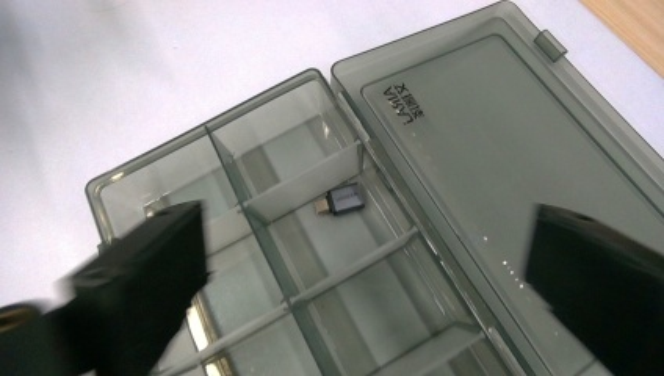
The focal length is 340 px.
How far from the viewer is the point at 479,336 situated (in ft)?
0.44

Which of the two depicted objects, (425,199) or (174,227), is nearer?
(174,227)

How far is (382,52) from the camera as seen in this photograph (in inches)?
7.76

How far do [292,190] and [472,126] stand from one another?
0.373 feet

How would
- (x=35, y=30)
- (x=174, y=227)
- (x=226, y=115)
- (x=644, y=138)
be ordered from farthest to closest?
(x=35, y=30), (x=644, y=138), (x=226, y=115), (x=174, y=227)

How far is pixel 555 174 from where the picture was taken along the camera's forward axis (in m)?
0.19

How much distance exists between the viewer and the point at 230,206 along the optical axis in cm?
20.0

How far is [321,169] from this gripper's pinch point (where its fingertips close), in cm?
5.7

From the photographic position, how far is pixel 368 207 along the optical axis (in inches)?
7.58

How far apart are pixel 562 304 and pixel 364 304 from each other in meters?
0.11

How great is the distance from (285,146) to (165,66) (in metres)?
0.11

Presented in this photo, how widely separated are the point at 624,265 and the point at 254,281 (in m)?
0.16

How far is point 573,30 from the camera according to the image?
0.22 m

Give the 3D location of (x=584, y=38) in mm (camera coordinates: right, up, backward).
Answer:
(163, 96, -218)

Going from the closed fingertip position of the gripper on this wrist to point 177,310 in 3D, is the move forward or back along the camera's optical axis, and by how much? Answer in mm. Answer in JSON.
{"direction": "back", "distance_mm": 45}

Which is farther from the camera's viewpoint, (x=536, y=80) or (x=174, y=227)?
(x=536, y=80)

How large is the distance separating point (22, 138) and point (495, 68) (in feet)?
1.02

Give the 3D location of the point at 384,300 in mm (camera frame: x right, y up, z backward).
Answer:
(28, -58, -177)

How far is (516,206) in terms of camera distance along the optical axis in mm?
186

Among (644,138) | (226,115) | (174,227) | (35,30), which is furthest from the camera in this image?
(35,30)

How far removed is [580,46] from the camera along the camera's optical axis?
0.709 ft

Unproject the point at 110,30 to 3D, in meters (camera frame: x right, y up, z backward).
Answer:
(-0.162, 0.115, -0.247)

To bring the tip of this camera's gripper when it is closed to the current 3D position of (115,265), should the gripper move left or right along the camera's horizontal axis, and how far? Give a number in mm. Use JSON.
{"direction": "left", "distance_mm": 44}

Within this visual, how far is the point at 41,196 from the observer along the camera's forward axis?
0.21 metres

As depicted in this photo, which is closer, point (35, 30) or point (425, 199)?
point (425, 199)

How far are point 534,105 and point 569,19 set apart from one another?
0.07 metres

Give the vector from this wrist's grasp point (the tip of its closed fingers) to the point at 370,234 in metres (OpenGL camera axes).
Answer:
(0.013, -0.019, -0.076)
